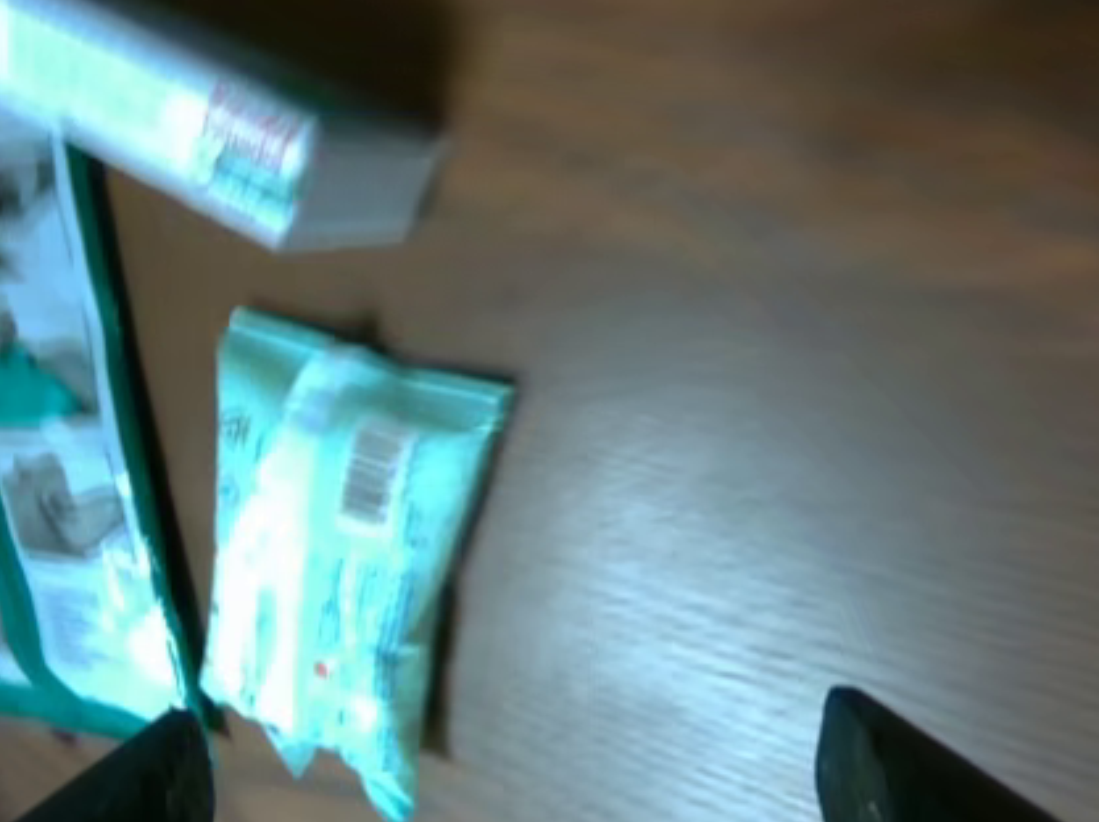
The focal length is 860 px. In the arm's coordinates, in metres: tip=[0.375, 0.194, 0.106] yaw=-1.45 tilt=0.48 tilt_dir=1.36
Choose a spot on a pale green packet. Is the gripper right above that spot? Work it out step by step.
Pale green packet: at (354, 441)
Going straight down, the gripper lands at: (725, 485)
Error right in the picture ~ -0.089 m
Error up in the picture ~ 0.004 m
Picture right, in the arm's axes = (cos(yaw), sin(yaw)) = (cos(-1.45), sin(-1.45)) = (0.121, -0.993)
Picture up, in the arm's axes = (-sin(yaw), cos(yaw)) = (0.993, 0.121)
Move = error right * picture right + error up * picture up = -0.089 * (0.121, -0.993) + 0.004 * (0.993, 0.121) = (-0.007, 0.089) m
Goal = tip + move = (0.375, 0.194) + (-0.007, 0.089) = (0.368, 0.283) m
Distance to move = sqrt((-0.007)**2 + 0.089**2) = 0.089 m
Lined up (within 0.02 m)? 0.089 >= 0.02, so no
